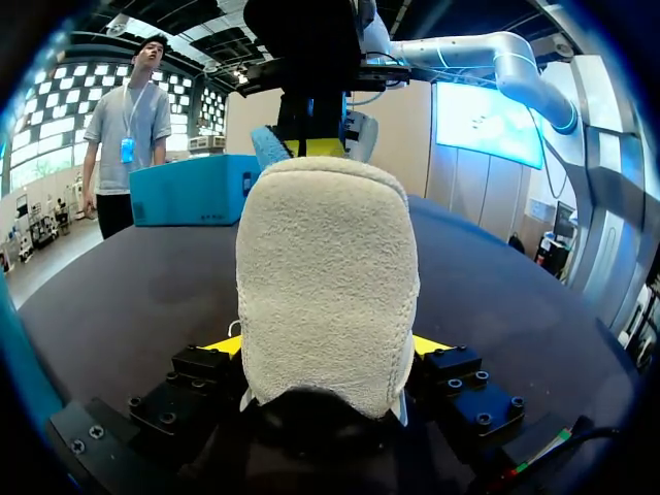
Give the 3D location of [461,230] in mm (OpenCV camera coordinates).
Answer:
(334, -56, 473)

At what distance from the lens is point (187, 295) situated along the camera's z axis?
187mm

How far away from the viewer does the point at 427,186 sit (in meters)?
2.028

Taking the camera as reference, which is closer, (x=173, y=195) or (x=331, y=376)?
(x=331, y=376)

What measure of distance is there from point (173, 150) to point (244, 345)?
6242mm

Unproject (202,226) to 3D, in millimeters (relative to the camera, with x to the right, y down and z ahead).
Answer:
(-260, -55, 396)

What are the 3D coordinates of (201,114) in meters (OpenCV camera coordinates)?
(-3.464, -3.762, 4.326)

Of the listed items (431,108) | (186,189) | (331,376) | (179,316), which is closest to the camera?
(331,376)

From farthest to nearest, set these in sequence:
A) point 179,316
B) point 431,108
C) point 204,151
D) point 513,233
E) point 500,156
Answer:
point 204,151 → point 513,233 → point 431,108 → point 500,156 → point 179,316

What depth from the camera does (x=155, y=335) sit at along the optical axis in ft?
0.426

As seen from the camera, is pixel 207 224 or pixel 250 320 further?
pixel 207 224

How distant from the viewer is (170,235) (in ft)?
1.117

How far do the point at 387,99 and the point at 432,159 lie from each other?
77.4 cm

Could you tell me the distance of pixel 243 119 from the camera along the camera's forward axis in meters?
2.172

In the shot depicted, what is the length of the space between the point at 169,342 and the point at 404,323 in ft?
0.560

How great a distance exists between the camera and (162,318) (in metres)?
0.151

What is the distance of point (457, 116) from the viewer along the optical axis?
1419 millimetres

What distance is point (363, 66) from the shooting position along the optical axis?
11.1cm

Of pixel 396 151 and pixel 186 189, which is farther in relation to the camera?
pixel 396 151

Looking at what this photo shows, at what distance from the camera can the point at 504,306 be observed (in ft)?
0.618

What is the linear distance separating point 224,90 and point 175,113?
148.4 cm

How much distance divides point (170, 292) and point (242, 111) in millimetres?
2781

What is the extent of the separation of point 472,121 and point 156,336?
222.2cm
